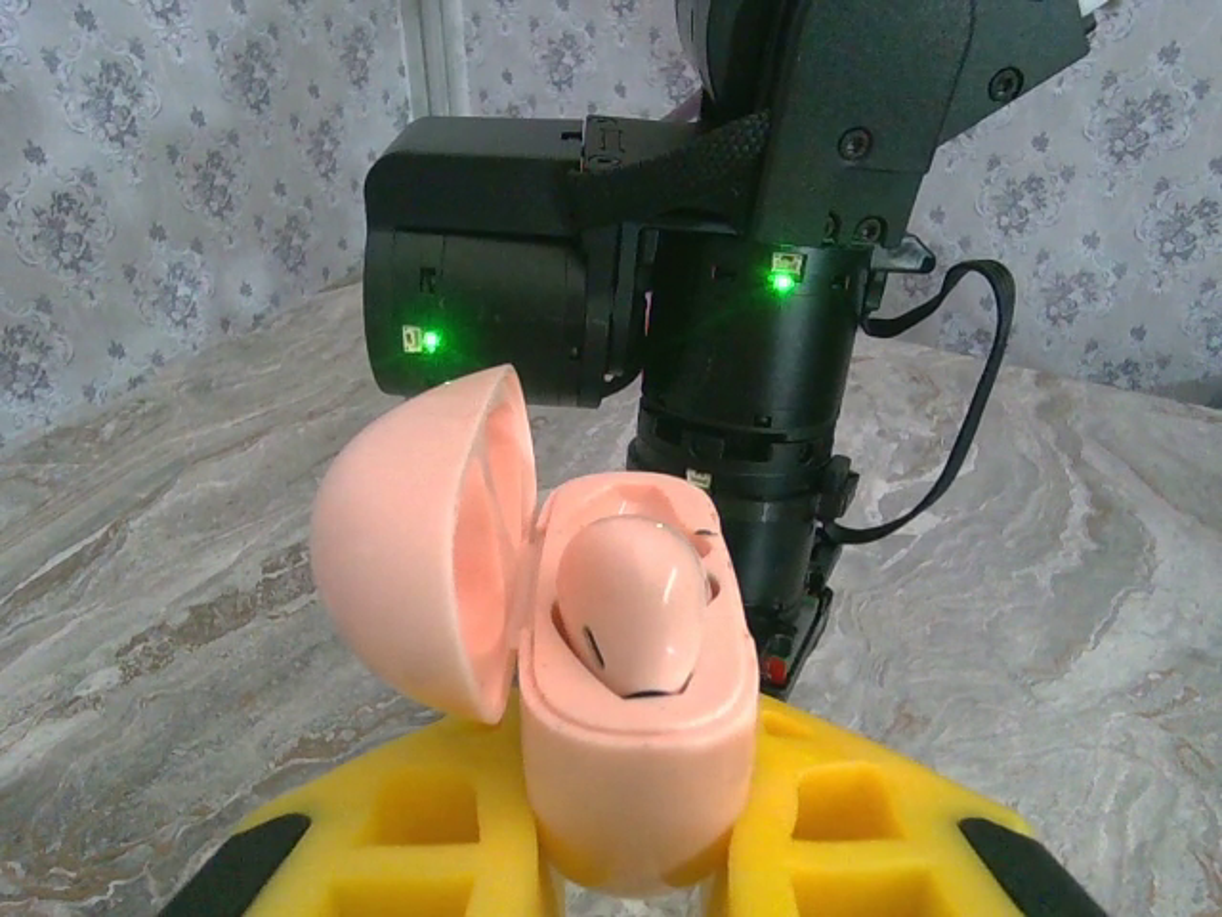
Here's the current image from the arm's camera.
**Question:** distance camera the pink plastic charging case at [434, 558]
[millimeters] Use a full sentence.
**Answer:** The pink plastic charging case at [434, 558] lies at roughly 59 mm from the camera.

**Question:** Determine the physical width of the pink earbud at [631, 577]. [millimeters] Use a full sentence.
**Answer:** In reality, the pink earbud at [631, 577] is 12 mm wide.

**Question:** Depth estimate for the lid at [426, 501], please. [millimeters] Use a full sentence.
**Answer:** Seen from the camera, the lid at [426, 501] lies at a depth of 61 mm.

